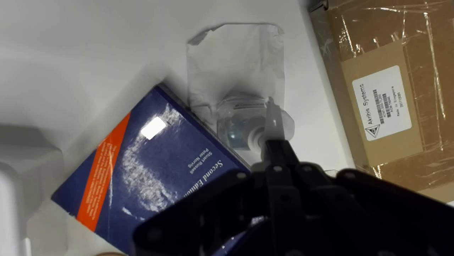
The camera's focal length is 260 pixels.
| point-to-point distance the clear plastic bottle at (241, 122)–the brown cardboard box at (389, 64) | 188 mm. |
